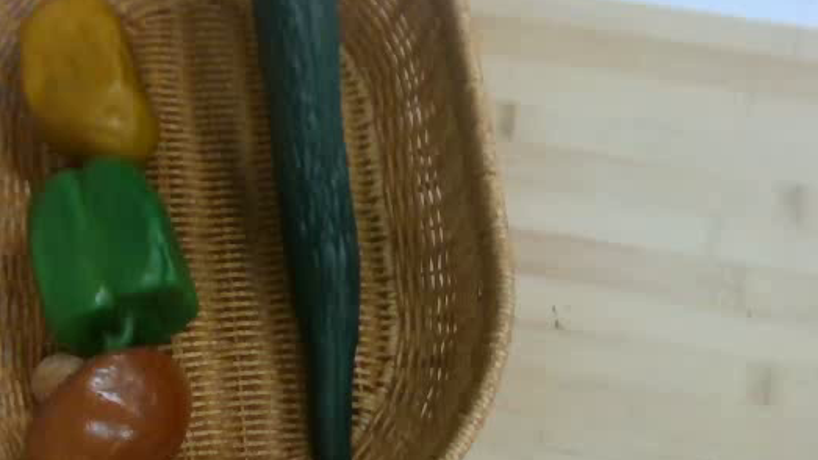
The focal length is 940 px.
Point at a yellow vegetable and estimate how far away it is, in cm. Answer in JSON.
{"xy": [83, 93], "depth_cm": 44.7}
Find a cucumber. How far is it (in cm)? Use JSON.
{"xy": [296, 22], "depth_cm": 42.6}
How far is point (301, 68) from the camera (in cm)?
42.9
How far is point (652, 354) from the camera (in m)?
0.474
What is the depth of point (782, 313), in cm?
48.0
